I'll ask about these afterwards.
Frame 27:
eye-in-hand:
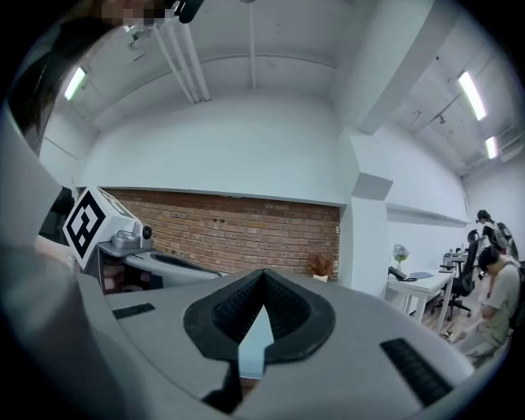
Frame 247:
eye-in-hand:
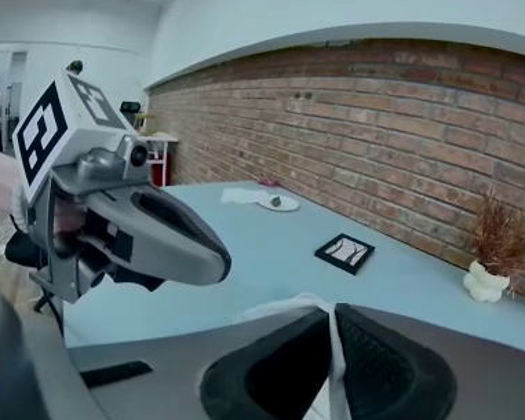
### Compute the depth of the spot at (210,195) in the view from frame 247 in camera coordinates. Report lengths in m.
0.821

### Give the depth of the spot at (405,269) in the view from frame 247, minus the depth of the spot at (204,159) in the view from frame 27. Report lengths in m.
-0.623

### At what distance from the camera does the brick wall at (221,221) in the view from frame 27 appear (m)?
1.071

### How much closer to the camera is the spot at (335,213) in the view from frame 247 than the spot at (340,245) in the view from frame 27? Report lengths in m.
0.233

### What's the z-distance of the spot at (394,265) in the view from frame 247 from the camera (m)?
0.460

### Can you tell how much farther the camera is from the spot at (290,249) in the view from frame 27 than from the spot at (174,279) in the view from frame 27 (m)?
0.917

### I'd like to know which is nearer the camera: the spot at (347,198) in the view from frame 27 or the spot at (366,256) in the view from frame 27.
spot at (366,256) in the view from frame 27

